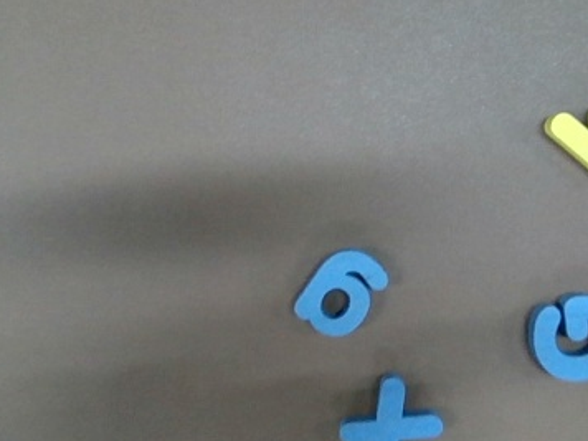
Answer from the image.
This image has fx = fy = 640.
- Find the distance between the blue plus near (390,425) and the surface at (354,132). Use centimetres.
- Around 10.7 cm
- Is the surface at (37,185) more than 10 cm from where the picture was taken?
- Yes
- Compute the depth of the blue plus near (390,425) in camera coordinates. Use centimetres.
- Around 23.2 cm
- Is the surface at (261,147) more than 9 cm from where the picture was taken?
- Yes
